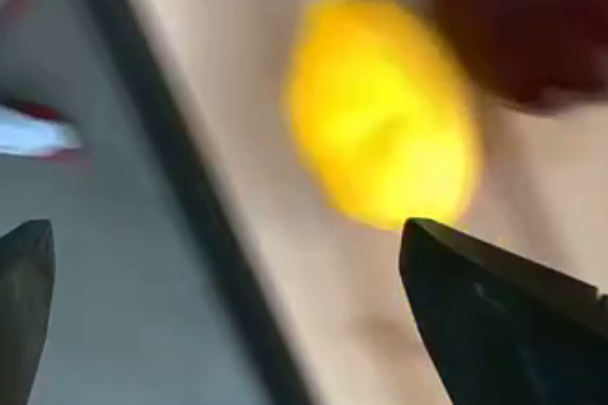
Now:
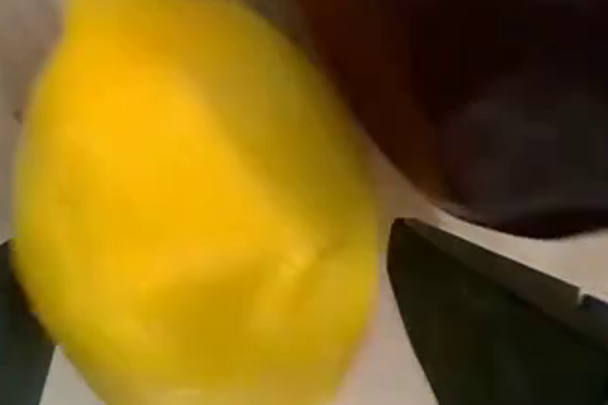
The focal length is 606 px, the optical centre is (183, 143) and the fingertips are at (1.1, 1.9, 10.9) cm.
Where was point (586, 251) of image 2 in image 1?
[590, 131]
